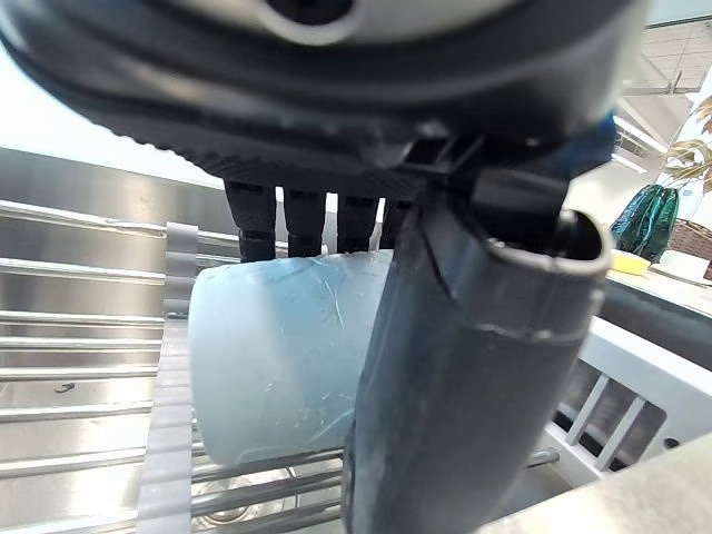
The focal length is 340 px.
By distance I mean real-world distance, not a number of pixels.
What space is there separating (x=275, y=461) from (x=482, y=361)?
0.336ft

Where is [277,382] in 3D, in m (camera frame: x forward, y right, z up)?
(0.096, -0.026, -0.029)

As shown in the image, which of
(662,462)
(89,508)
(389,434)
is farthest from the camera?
(89,508)

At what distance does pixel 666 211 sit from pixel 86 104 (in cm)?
110.0

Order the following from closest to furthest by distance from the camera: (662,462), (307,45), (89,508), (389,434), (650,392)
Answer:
(307,45)
(389,434)
(662,462)
(89,508)
(650,392)

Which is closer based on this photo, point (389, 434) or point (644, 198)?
point (389, 434)

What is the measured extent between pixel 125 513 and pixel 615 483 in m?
0.131

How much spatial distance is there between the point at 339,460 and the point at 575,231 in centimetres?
10.4

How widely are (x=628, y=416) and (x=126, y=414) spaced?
9.81 inches

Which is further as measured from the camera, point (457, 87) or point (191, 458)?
point (191, 458)

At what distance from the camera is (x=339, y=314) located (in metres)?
0.104

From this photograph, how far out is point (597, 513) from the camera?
7.2 centimetres

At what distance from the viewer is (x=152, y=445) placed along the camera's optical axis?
0.102 meters

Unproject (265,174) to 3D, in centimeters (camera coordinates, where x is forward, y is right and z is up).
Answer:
(8.7, -2.7, 2.6)

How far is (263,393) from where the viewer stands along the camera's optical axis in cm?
9.5

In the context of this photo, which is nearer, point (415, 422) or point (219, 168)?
point (415, 422)

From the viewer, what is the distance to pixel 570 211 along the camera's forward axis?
0.064 m

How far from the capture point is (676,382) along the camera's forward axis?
16.6 cm

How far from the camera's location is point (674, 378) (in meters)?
0.166

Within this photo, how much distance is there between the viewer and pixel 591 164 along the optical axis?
0.185 ft

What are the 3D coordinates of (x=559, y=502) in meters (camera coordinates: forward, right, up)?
(0.069, 0.038, -0.045)

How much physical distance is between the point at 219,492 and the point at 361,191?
0.349ft

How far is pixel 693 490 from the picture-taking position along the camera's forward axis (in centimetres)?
8.4
